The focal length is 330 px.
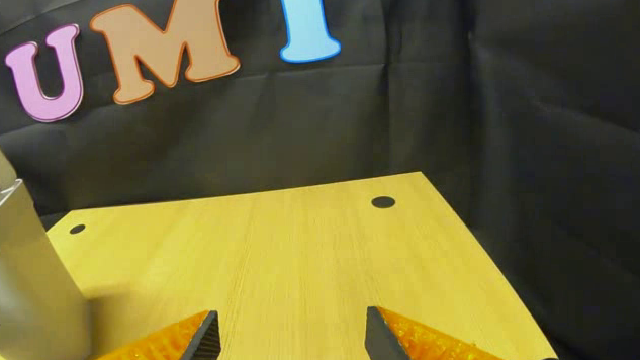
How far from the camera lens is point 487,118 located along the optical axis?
3.010ft

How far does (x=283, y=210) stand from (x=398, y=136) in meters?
0.432

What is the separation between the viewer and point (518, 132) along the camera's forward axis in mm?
829

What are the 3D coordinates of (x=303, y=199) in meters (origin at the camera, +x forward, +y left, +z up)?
(0.825, 0.039, -0.054)

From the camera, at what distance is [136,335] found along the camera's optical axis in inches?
16.10

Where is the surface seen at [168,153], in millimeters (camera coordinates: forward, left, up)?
(877, 428, 94)

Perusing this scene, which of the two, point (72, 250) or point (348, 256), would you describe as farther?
point (72, 250)

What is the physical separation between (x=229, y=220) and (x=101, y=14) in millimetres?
758

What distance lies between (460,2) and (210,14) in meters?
0.731

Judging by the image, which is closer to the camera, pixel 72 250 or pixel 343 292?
pixel 343 292

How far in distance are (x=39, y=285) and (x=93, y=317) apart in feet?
0.587

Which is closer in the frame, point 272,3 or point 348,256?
point 348,256

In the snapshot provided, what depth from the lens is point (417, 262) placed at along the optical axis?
0.538 meters

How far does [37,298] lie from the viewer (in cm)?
28.8

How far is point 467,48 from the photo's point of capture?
878mm

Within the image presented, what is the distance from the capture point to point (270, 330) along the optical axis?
426mm

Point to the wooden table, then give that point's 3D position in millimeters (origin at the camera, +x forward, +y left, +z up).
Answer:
[272, 260], at (595, 86, -167)

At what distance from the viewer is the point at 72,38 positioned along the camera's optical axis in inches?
26.42
